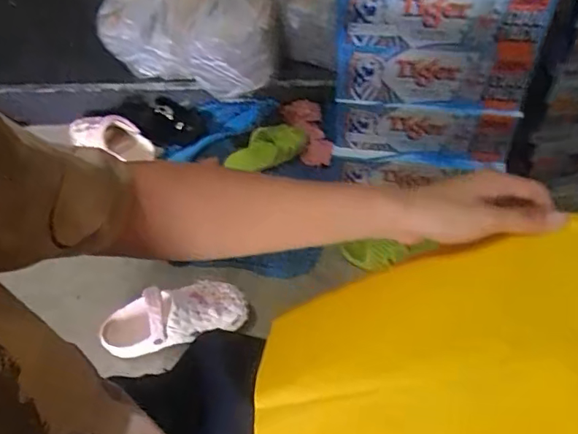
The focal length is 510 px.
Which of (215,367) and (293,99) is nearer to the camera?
(215,367)

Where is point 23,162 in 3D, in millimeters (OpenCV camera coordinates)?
(-149, -31, 284)

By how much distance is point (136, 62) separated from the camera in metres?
1.26

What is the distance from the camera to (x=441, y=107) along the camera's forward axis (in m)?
1.01

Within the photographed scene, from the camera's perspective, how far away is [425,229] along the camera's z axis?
0.44 meters

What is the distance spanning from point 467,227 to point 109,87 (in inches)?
44.77

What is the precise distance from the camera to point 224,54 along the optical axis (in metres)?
1.17

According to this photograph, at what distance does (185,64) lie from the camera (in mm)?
1235

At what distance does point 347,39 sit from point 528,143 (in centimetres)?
44.2

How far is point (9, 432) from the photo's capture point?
10.93 inches

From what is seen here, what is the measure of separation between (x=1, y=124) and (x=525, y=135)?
100.7cm

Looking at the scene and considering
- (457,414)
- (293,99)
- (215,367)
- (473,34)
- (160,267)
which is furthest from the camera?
(293,99)

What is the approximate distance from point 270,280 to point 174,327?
25.2 cm

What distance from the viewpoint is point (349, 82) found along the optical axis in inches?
39.03

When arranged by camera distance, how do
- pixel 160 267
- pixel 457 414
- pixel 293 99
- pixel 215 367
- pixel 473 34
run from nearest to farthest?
1. pixel 457 414
2. pixel 215 367
3. pixel 473 34
4. pixel 160 267
5. pixel 293 99

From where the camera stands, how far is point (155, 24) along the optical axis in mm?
1219

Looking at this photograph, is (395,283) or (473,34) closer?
(395,283)

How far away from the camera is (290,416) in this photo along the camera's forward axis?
359 millimetres

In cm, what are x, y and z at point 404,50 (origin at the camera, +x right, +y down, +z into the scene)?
(21.5, -30.9, 94.0)

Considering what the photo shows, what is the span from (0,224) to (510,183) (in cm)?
39.6

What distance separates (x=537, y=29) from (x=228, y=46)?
0.64 meters

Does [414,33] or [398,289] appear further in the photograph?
[414,33]

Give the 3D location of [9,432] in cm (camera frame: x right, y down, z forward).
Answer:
(-15.3, 11.8, 27.7)
